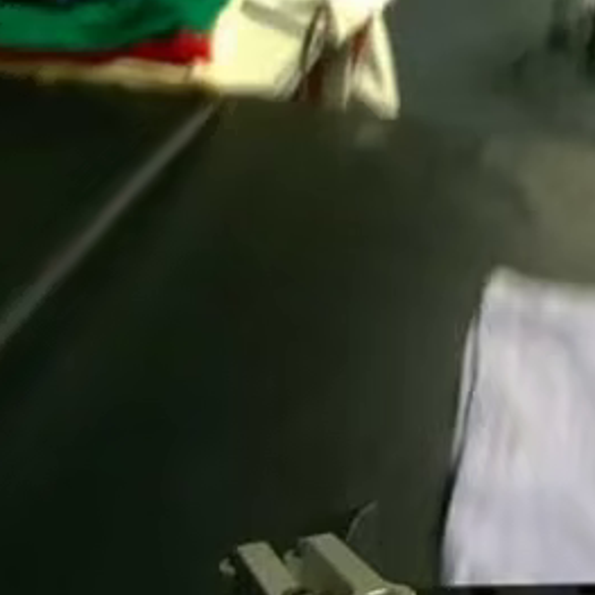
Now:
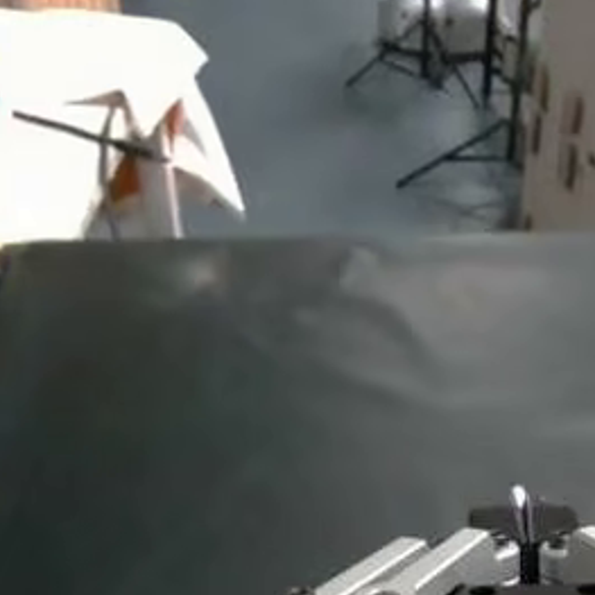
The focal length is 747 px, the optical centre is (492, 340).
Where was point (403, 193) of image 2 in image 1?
hidden
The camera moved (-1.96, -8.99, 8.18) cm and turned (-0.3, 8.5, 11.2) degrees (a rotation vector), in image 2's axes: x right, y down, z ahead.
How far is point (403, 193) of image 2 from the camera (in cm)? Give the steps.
In image 1: hidden, so can't triangulate
Depth ~ 238.6 cm
